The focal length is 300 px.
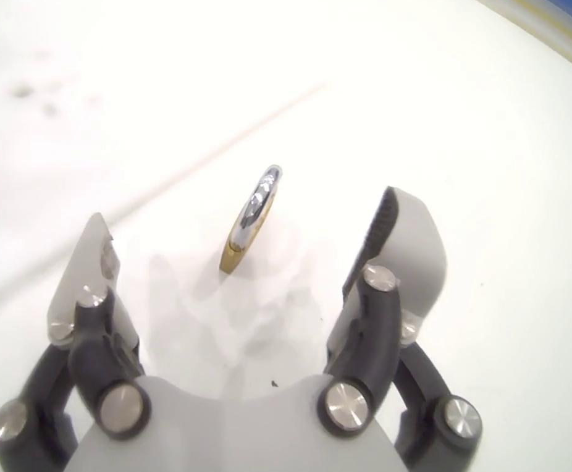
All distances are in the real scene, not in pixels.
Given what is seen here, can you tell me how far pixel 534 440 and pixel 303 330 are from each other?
14.3cm

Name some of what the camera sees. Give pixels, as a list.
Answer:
- lock (258, 198)

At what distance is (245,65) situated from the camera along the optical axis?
0.671ft

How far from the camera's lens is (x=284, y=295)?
0.530ft

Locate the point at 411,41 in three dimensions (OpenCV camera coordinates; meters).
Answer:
(0.115, -0.176, 0.266)

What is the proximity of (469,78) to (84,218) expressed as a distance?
1.066 feet

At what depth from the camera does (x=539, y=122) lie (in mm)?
271

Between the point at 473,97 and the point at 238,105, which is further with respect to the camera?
the point at 473,97

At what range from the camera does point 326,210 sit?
0.185 meters

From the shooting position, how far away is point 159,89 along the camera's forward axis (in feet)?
0.584

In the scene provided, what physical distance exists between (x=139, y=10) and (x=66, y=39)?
6.1 cm

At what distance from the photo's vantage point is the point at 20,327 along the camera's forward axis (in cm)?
12.1

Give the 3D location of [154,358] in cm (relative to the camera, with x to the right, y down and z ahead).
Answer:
(-6.1, 5.7, 13.5)

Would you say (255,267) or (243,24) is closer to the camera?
(255,267)

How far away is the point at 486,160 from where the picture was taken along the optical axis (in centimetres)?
23.7

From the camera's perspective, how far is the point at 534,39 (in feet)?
1.054

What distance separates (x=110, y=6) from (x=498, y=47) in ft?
1.192

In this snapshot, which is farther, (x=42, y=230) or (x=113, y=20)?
(x=113, y=20)
